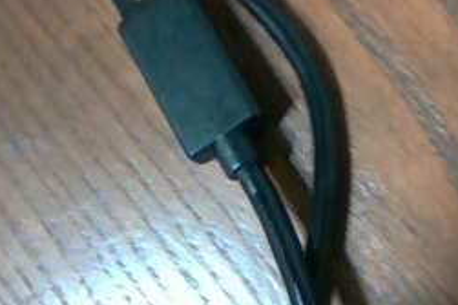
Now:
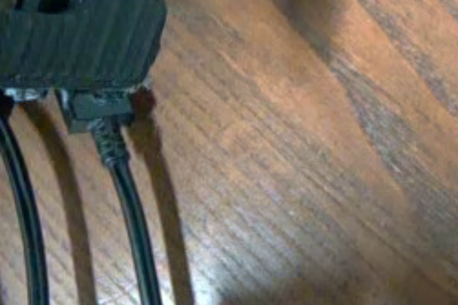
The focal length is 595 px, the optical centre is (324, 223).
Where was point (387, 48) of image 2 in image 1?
out of view
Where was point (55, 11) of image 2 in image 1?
moved
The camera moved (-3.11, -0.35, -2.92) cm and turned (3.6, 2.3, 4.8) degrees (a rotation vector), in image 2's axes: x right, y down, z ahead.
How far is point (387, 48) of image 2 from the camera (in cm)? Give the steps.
Same point in image 1: out of view, so can't triangulate
Estimated depth ≈ 13.3 cm
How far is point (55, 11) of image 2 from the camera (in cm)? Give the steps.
Same point in image 1: it moved, so can't triangulate
Estimated depth ≈ 7.9 cm
